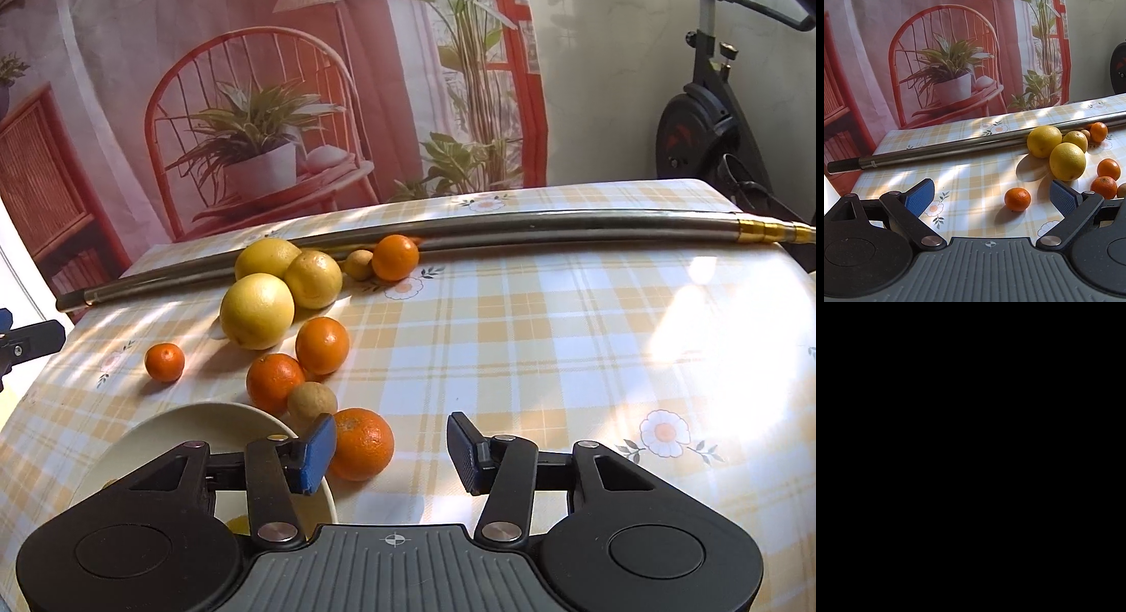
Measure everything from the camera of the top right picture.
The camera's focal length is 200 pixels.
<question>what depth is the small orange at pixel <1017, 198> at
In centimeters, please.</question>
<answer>About 24.1 cm</answer>
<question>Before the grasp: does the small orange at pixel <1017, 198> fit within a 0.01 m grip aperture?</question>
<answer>No</answer>
